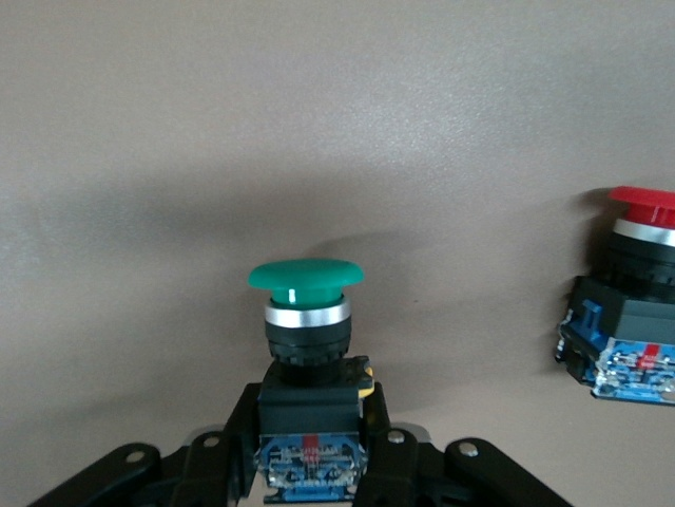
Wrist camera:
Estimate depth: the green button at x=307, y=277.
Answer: Its depth is about 12.8 centimeters.
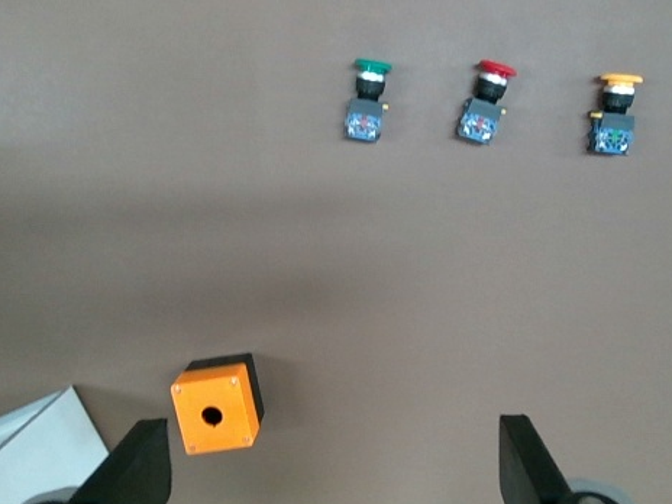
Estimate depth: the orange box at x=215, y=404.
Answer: Its depth is about 58.5 centimeters.
